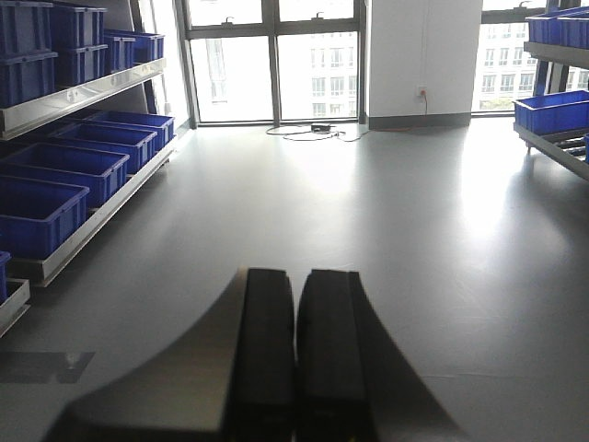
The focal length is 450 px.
Of the pair the surface at (x=118, y=46) and the surface at (x=226, y=156), the one farther out is the surface at (x=226, y=156).
In the real scene, the surface at (x=226, y=156) and the surface at (x=101, y=355) are separated by 223cm, point to point.
The surface at (x=137, y=297) sits 177cm from the camera.
The range from the camera to the surface at (x=101, y=355) is 148cm.
The direct distance between the surface at (x=278, y=98) and the surface at (x=137, y=297) works out to 296cm.
In the depth comparison of the surface at (x=560, y=281) and the surface at (x=31, y=354), the closer one is the surface at (x=31, y=354).
From the look of it, the surface at (x=278, y=98) is 434cm from the camera.
